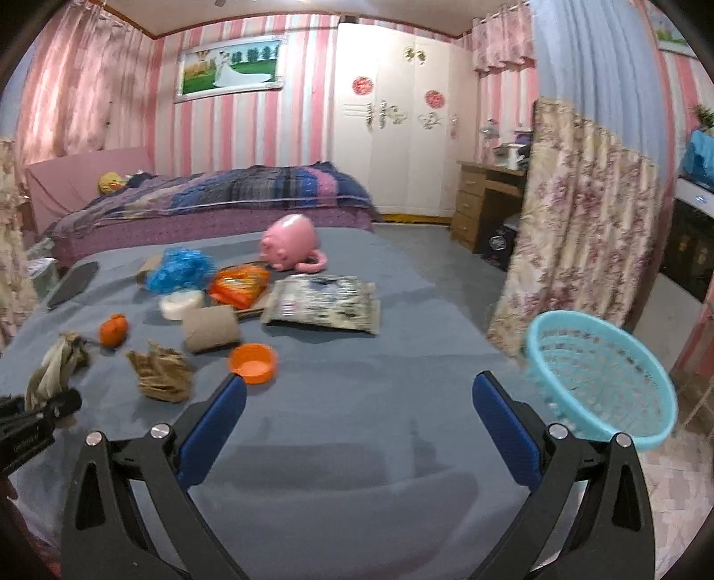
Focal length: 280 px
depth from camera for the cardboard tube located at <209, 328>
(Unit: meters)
Around 0.225 meters.
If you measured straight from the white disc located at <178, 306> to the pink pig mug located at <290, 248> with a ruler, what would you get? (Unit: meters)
Somewhere around 0.173 meters.
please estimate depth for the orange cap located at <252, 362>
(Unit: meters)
Close to 0.222 meters.
